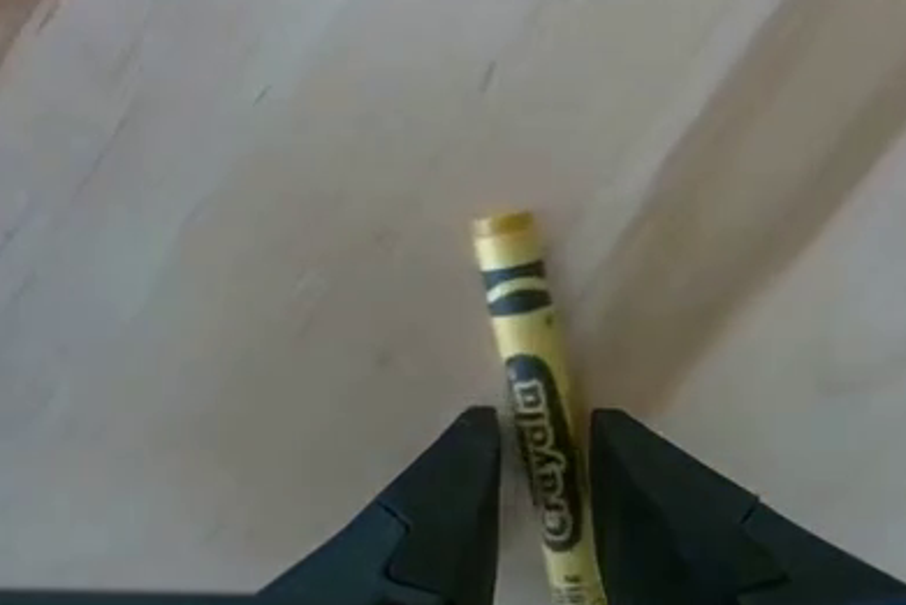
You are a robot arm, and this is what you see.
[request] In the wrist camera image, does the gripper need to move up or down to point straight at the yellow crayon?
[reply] Up.
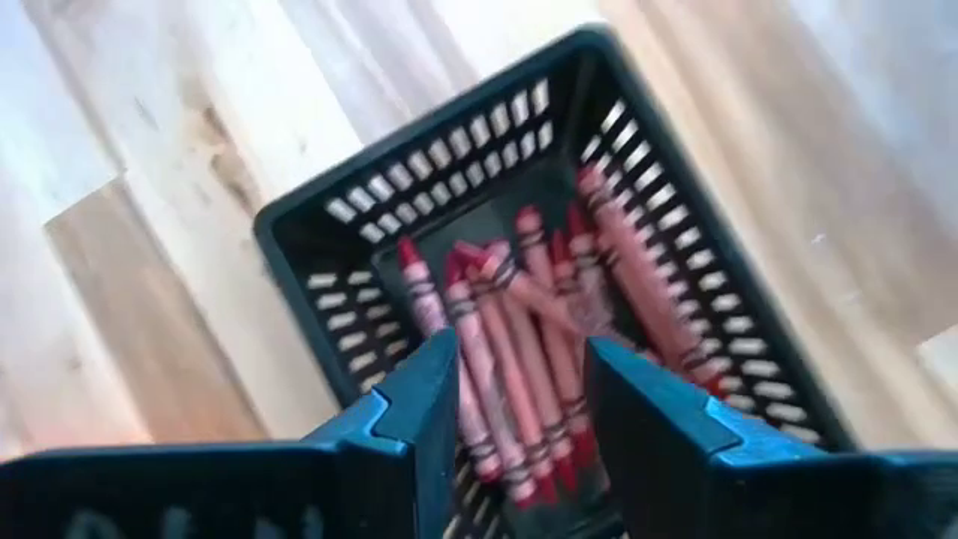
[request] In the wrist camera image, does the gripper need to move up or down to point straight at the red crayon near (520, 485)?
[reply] Down.
